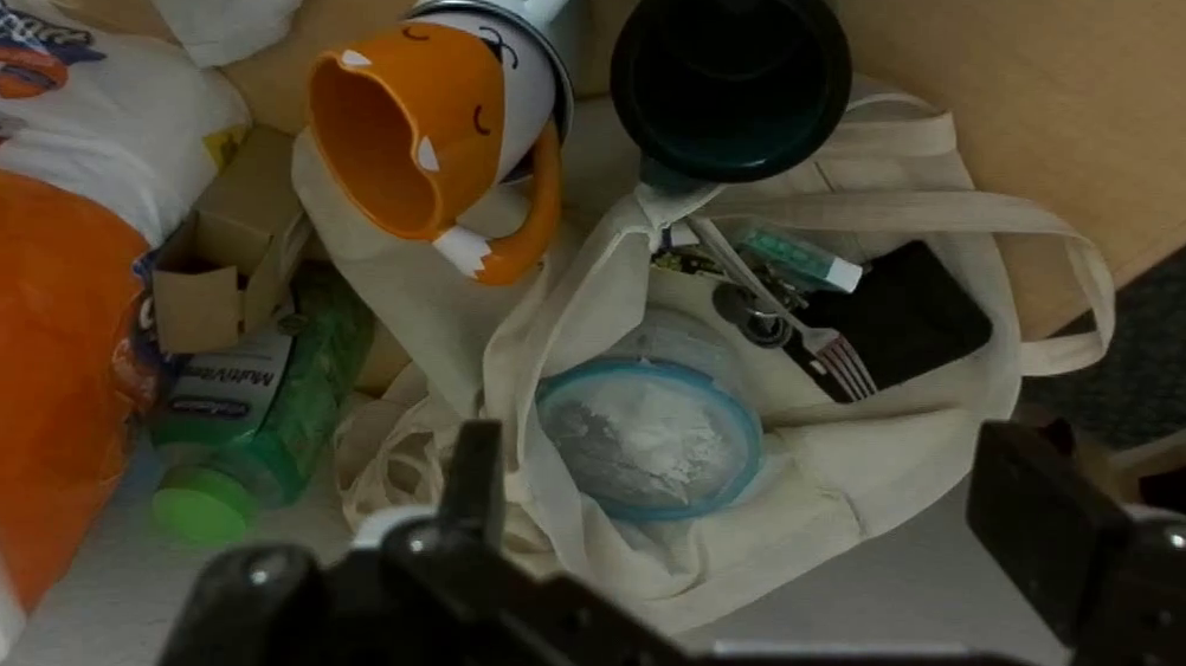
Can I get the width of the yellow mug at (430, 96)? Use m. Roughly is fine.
approx. 0.11 m
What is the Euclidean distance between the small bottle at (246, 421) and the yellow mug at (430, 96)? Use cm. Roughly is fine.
approx. 27 cm
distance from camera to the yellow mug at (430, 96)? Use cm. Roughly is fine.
approx. 34 cm
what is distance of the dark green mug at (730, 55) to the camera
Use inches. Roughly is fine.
approx. 18 in
